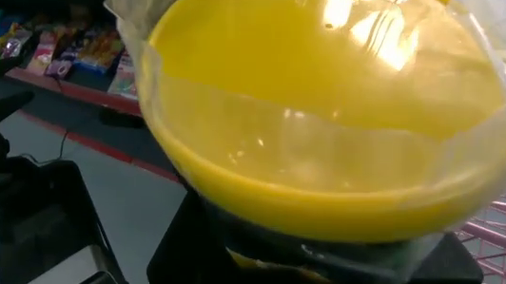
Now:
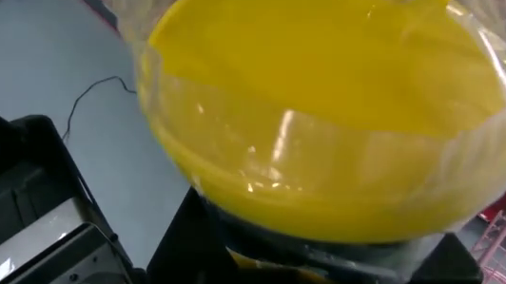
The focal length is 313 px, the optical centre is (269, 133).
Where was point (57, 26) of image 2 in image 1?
out of view
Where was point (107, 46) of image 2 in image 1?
[12, 126]
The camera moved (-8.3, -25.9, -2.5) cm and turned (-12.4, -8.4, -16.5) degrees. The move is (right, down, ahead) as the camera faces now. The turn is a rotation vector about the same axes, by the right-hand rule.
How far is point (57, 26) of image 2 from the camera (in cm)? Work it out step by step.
Same point in image 1: out of view, so can't triangulate
Depth ≈ 199.0 cm
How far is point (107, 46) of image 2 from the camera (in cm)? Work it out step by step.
Same point in image 1: (12, 126)
Lens distortion: small
With the camera's turn undone = (12, 126) rotated by (12.4, 8.4, 16.5) degrees = (91, -2)
Shift in y = -2 − 46 = -48 px
Pixels from centre = -2 − 133 = -135 px
Depth = (focal length × move down − pixels from centre × move ahead) ÷ shift = (313 × (-25.9) − (-135) × (-2.5)) ÷ (-48) = (-8106.7 − 337.5) ÷ (-48) = -8444.2 ÷ (-48) = 175.9 cm
